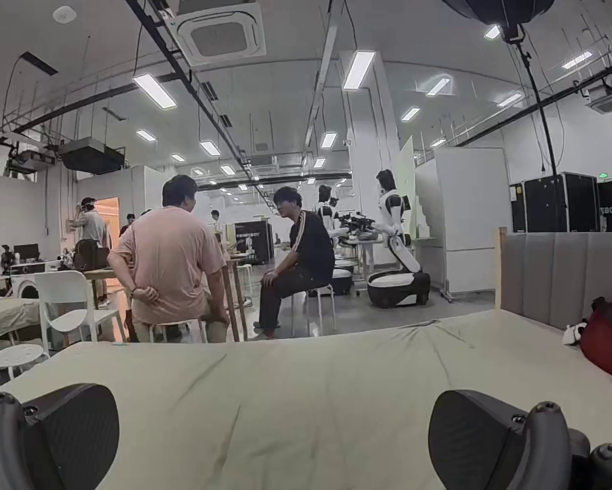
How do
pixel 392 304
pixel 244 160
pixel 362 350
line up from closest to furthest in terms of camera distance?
pixel 362 350, pixel 392 304, pixel 244 160

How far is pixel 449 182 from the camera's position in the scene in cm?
304.6

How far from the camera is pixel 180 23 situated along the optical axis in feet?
7.330

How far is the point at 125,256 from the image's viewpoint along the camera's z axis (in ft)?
4.481

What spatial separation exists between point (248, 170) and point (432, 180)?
234.58 inches

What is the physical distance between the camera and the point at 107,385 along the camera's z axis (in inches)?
25.36

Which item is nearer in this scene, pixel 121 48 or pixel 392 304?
pixel 392 304

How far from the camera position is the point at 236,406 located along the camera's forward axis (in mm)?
603

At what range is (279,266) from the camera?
2.185m

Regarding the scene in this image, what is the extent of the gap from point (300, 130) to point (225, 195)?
9.934 ft

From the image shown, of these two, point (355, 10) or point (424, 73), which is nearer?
point (355, 10)

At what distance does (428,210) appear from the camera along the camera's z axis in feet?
11.677

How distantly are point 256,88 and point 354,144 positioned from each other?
2.936 m

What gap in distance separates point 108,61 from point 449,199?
6468 mm

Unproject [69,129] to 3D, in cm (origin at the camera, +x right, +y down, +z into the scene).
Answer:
(-599.7, -310.0, 525.5)

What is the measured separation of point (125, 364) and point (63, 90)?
284.16 inches

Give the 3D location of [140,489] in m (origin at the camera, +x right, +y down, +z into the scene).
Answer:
(-0.263, 0.410, 0.300)

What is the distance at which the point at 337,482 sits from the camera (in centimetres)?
35.7

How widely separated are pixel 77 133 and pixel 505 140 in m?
11.327

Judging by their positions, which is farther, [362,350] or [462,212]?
[462,212]

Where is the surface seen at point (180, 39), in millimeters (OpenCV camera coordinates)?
(-1356, -2382, 2503)

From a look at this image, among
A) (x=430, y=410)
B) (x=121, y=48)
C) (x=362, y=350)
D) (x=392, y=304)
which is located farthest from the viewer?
(x=121, y=48)

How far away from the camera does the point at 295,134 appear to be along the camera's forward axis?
27.587 feet
